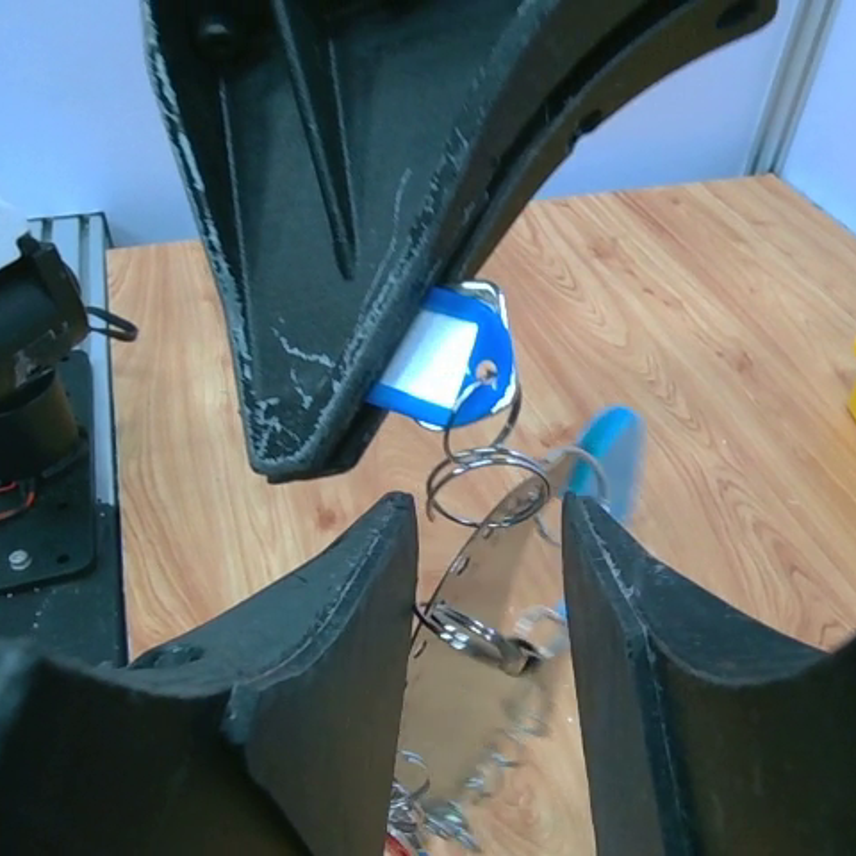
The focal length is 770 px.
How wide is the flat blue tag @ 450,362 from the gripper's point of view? 2.1 cm
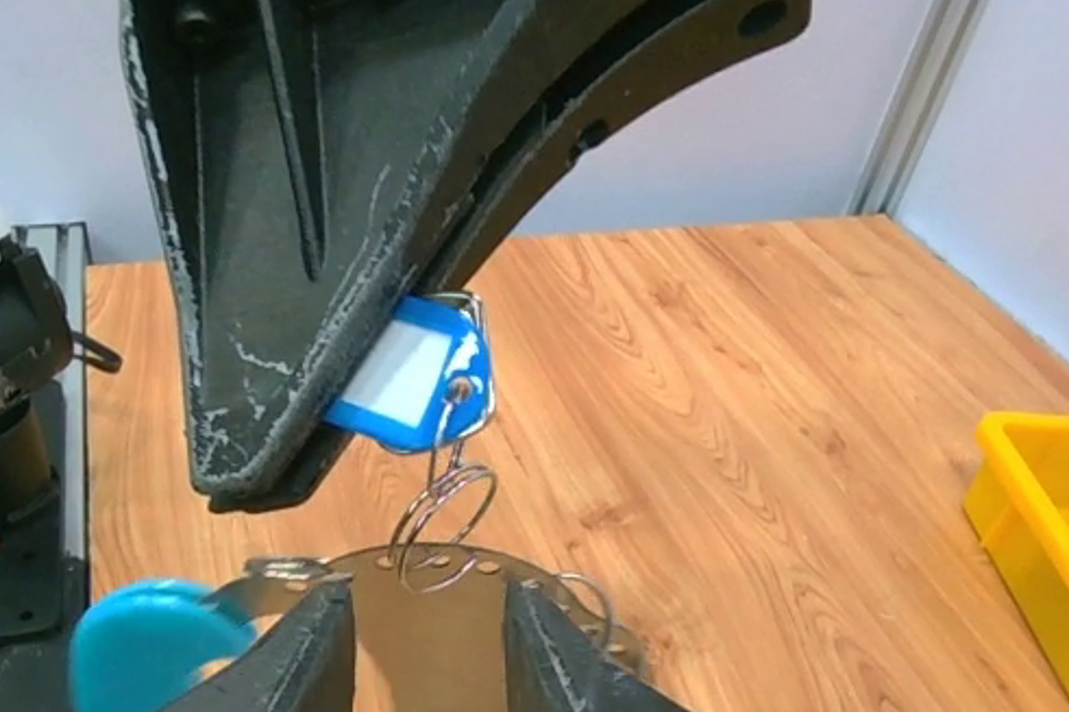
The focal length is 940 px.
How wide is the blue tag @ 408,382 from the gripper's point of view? 2.0 cm
